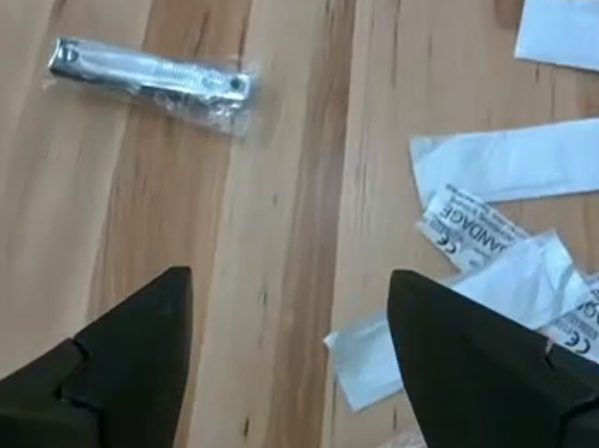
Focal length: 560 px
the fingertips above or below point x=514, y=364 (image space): Above.
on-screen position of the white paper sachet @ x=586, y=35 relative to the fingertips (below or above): Above.
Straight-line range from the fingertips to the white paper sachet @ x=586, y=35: 7 in.
